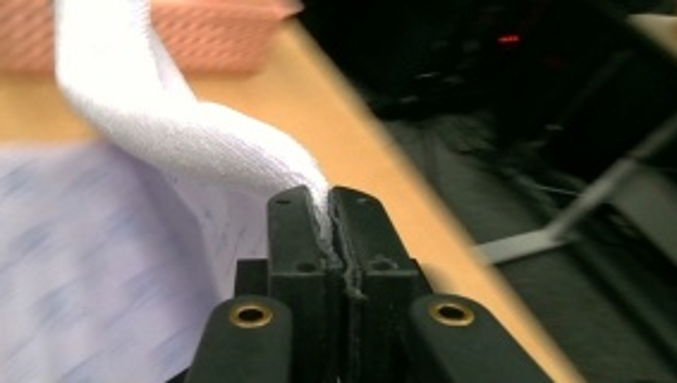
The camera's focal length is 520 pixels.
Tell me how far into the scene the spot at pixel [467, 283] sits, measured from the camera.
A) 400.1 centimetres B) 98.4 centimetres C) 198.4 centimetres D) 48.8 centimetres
D
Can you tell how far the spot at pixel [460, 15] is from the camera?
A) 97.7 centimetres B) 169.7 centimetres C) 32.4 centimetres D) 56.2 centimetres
B
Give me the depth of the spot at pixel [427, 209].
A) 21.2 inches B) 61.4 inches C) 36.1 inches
A
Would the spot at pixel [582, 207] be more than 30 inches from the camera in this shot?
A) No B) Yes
B
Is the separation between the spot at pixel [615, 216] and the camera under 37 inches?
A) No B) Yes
A
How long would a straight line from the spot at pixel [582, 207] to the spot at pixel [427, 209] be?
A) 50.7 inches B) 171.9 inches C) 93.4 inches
A
